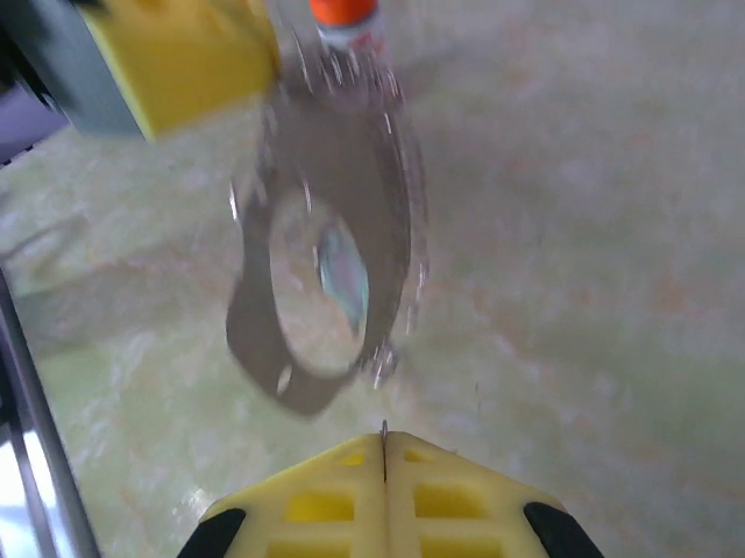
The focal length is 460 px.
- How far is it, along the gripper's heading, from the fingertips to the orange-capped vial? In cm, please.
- 31.8 cm
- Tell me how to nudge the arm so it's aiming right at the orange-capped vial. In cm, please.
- 2.1 cm left, 10.5 cm up
